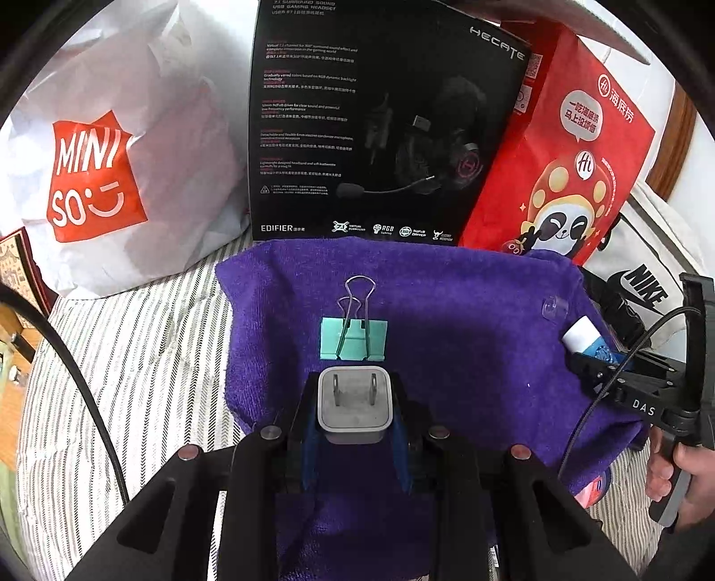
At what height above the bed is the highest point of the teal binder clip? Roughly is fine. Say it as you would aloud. Three centimetres.
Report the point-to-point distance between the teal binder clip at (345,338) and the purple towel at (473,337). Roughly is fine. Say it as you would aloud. Ten centimetres.
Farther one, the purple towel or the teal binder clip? The purple towel.
